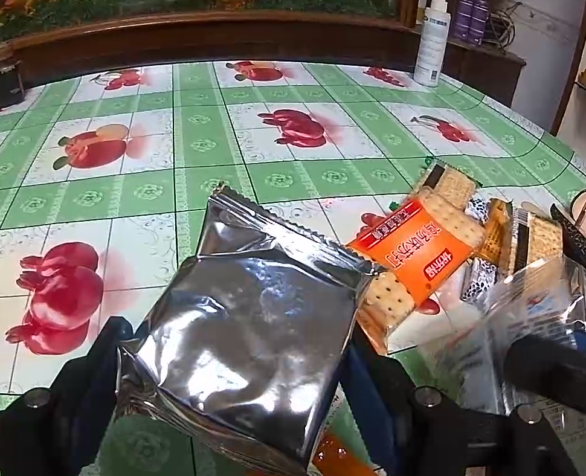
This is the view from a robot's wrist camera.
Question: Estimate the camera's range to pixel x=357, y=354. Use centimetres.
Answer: 9.9

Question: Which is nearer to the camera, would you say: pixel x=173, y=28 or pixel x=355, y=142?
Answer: pixel x=355, y=142

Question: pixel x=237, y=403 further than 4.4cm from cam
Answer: Yep.

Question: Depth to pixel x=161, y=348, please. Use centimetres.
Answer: 9.5

